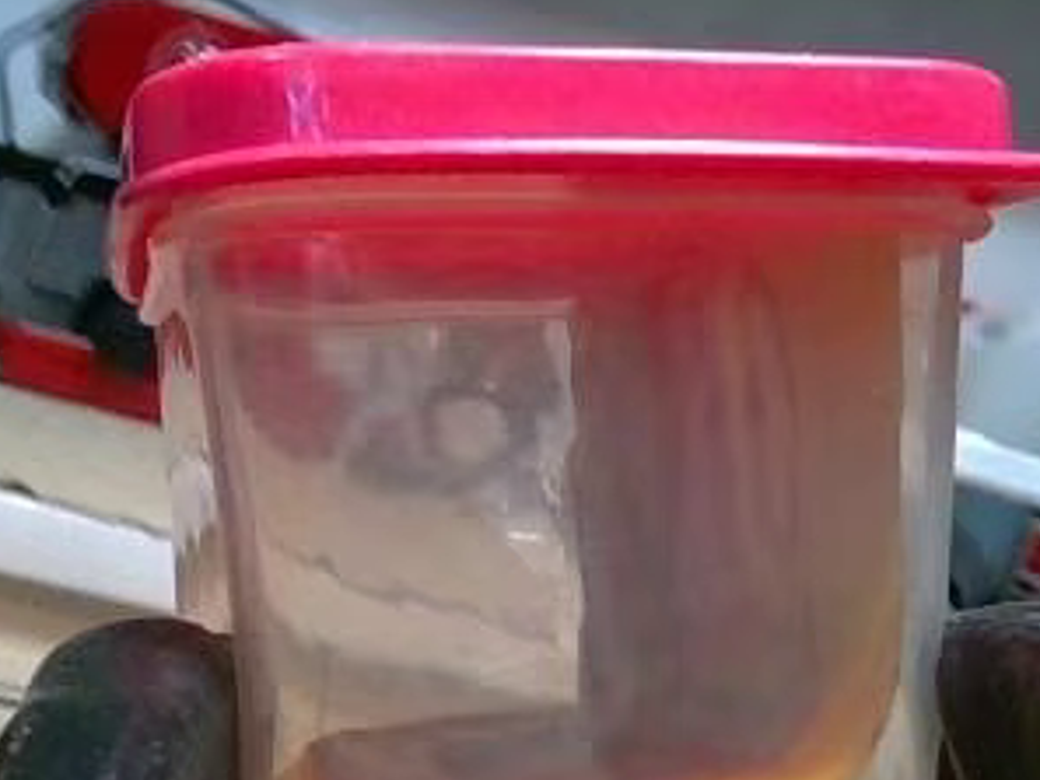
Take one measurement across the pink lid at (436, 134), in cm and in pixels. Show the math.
Physical size ≈ 5.7 cm
Edge pixels: (125, 153), (1002, 101)
Size in the image = sqrt((1002 - 125)^2 + (153 - 101)^2) = 879 px
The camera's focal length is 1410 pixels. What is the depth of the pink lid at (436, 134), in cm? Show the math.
Distance from the camera = focal length * physical size / size in the image = 1410 * 5.7 / 879 = 9.1 cm
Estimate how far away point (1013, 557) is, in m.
1.053
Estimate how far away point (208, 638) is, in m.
0.099
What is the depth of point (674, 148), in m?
0.086
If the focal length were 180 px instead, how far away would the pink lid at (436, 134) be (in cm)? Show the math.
Distance from the camera = focal length * physical size / size in the image = 180 * 5.7 / 879 = 1.2 cm
